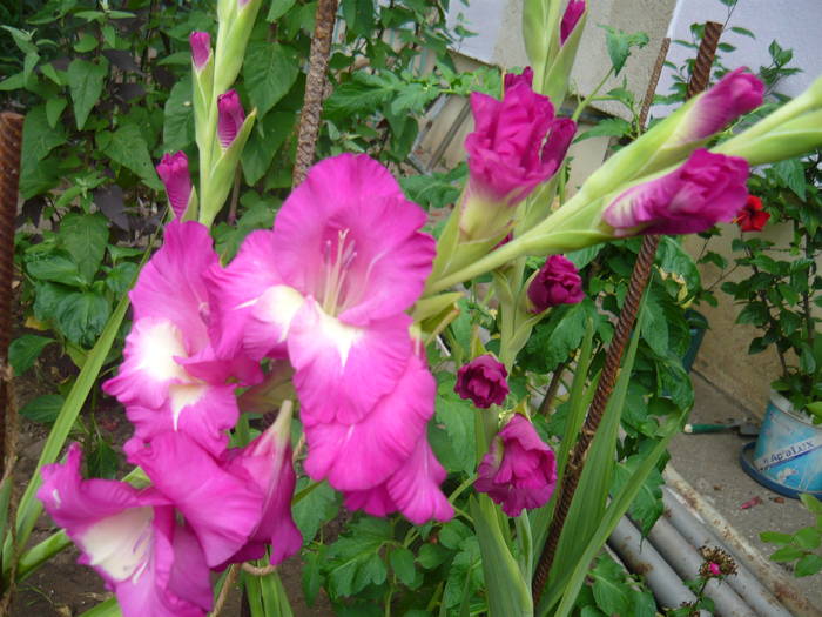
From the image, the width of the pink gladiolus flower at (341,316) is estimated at 0.085 meters.
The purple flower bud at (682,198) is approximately 0.027 meters in width.
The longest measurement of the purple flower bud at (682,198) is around 0.060 meters.
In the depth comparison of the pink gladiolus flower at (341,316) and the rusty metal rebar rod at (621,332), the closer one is the pink gladiolus flower.
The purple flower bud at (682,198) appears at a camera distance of 0.462 meters.
